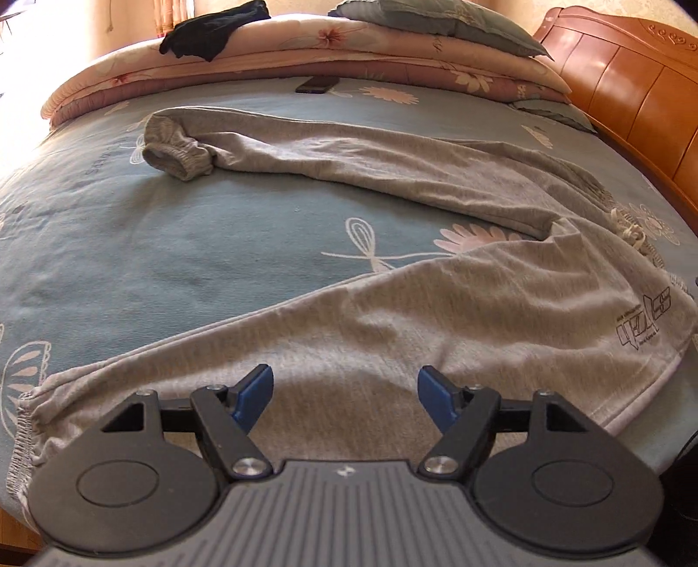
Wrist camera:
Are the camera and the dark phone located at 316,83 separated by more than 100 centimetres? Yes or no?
No.
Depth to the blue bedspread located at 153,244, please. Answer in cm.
Close to 29.5 centimetres.
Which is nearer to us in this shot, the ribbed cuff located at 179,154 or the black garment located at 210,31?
The ribbed cuff is in front.
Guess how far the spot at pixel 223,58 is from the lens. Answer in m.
The camera is 0.704 metres from the spot at pixel 223,58.
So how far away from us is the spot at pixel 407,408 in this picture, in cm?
The spot at pixel 407,408 sits about 20.5 centimetres away.
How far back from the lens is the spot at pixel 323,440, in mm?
Its depth is about 188 millimetres.
